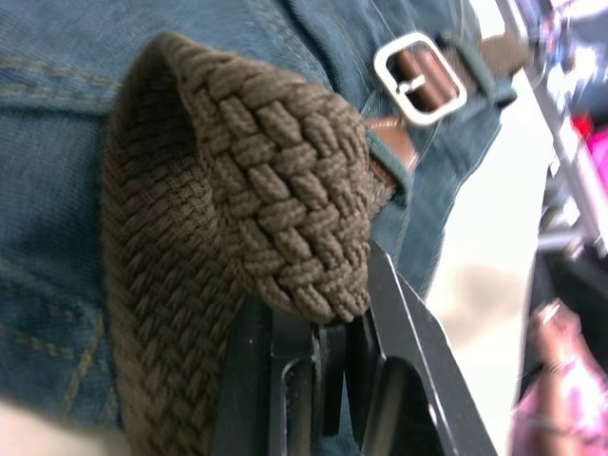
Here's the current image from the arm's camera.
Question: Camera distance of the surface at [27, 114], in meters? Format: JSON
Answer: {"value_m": 0.078}

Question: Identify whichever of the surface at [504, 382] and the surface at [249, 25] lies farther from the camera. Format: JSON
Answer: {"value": "surface at [504, 382]"}

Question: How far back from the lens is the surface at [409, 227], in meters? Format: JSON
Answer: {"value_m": 0.165}

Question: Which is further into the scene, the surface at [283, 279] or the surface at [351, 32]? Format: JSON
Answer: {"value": "surface at [351, 32]"}

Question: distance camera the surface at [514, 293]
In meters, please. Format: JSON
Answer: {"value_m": 0.241}

